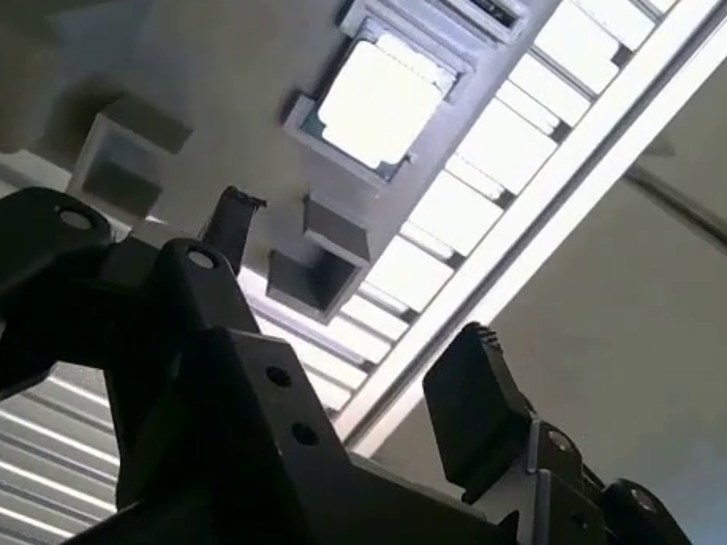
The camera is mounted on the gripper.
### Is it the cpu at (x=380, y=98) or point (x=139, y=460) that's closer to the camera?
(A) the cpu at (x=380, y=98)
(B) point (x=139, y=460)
(B) point (x=139, y=460)

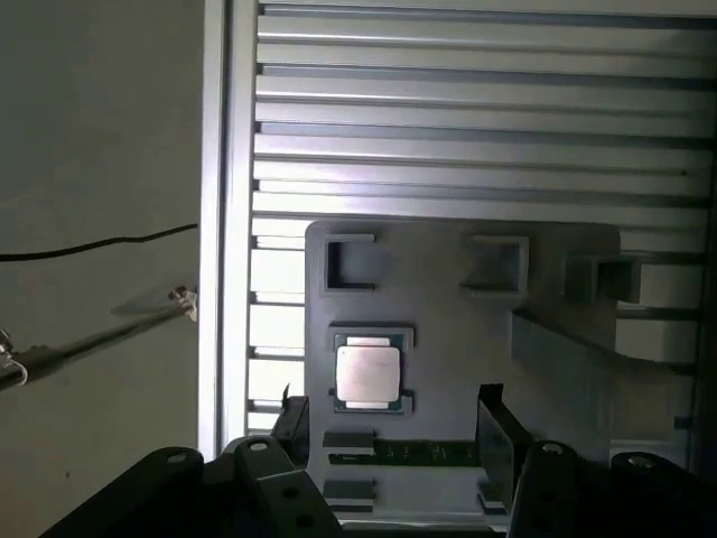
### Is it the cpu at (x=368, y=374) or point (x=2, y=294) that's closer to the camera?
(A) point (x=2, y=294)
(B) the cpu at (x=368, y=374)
(B) the cpu at (x=368, y=374)

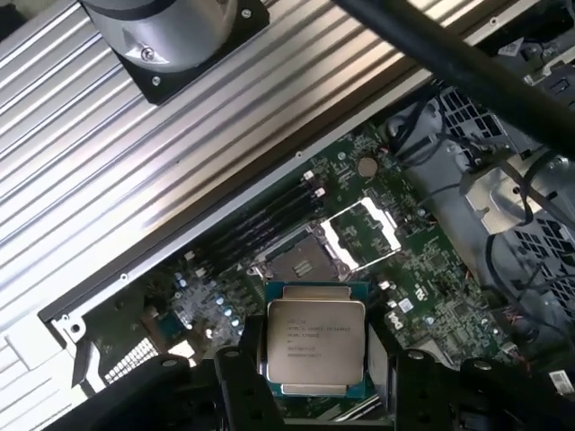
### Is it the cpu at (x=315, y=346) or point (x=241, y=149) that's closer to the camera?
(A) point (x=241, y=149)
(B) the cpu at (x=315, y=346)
(B) the cpu at (x=315, y=346)

